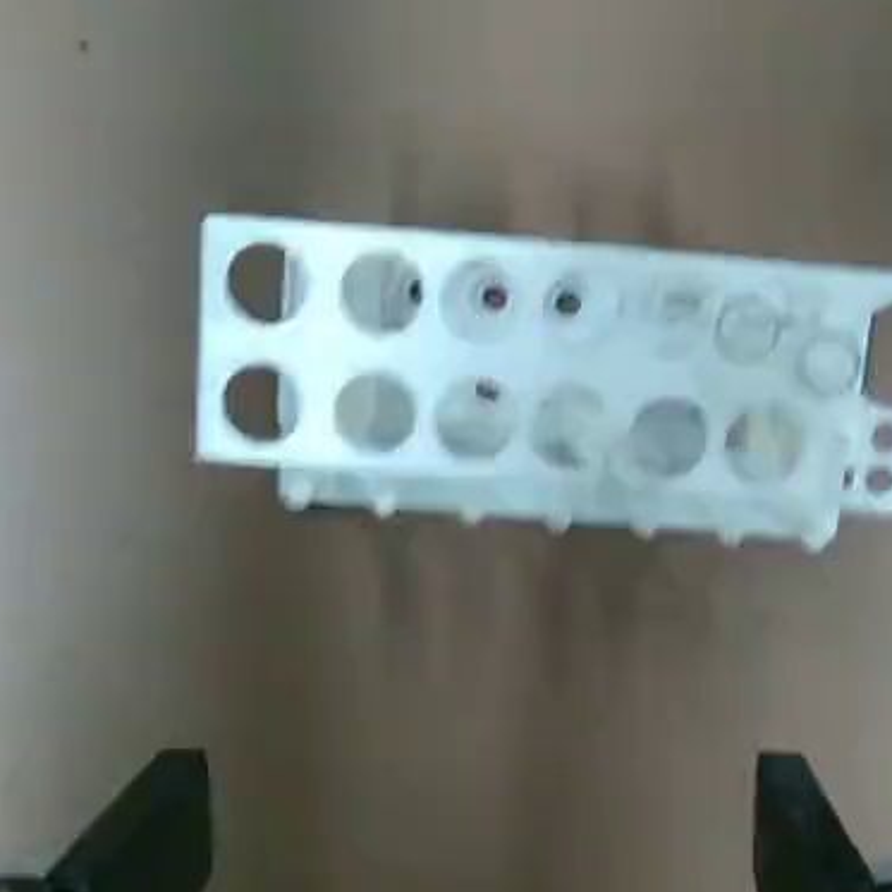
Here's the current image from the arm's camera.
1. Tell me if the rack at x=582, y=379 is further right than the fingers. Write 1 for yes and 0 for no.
1
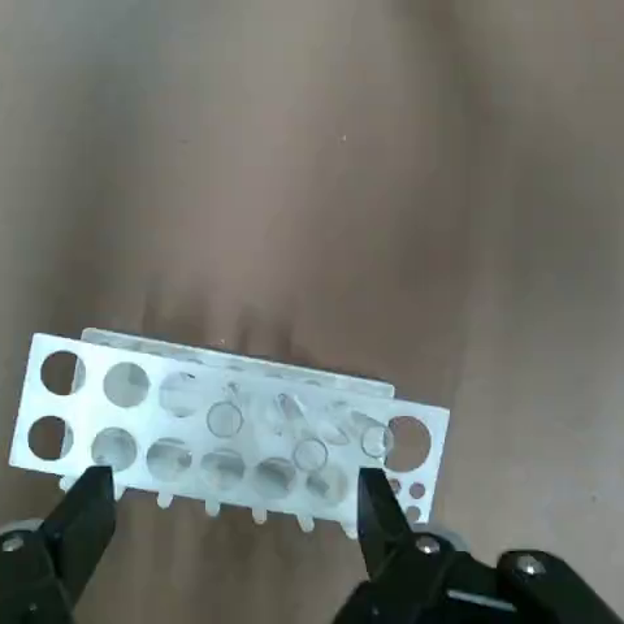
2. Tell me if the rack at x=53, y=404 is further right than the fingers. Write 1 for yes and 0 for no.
0
